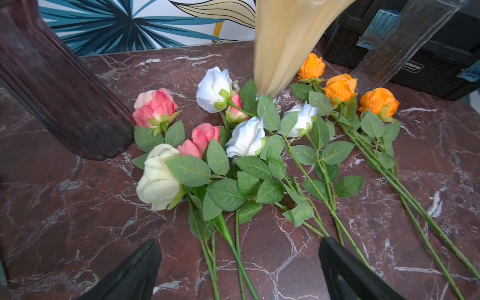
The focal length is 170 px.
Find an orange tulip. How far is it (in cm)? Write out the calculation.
Location: (379, 97)
Opposite edges: (377, 113), (382, 87)
Size in pixels = √((382 - 377)² + (113 - 87)²) = 26 px
Physical size ≈ 5.8 cm
Depth = focal length · physical size / size in pixels = 170 · 5.8 / 26 = 37.9 cm
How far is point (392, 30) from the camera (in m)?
0.346
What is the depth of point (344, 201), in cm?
31.0
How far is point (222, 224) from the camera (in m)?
0.245
